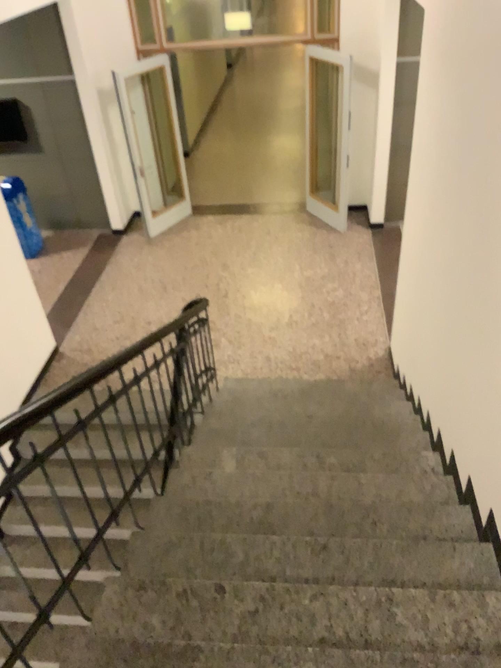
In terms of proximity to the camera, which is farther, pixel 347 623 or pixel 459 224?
pixel 459 224

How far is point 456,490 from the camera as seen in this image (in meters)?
2.76

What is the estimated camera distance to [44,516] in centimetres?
194

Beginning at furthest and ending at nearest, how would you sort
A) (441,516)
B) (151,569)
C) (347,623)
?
(441,516) > (151,569) > (347,623)

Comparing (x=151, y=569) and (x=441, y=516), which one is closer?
(x=151, y=569)

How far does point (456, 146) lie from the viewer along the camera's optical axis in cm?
280

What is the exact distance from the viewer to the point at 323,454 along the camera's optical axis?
349cm

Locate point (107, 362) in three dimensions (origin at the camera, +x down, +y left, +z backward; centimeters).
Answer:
(15, 59, -230)

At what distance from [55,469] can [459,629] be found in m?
1.51

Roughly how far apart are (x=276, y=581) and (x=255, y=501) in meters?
0.67

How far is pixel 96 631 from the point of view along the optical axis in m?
1.89

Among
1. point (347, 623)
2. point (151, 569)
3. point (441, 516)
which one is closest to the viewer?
point (347, 623)

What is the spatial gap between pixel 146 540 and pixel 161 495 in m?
0.46

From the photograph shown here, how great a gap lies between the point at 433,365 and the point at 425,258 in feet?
2.32

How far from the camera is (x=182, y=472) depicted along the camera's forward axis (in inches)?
129

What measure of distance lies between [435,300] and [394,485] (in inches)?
42.7

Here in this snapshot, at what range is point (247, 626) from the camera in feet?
6.61

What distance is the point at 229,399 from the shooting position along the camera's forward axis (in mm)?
4738

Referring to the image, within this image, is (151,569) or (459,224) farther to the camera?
(459,224)

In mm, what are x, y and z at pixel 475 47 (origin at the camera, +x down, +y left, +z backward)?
(-1248, -1006, -2482)

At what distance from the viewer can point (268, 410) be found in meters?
4.42

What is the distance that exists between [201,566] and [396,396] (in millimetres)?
2725

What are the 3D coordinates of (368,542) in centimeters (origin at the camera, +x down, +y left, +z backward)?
(96, -52, -246)
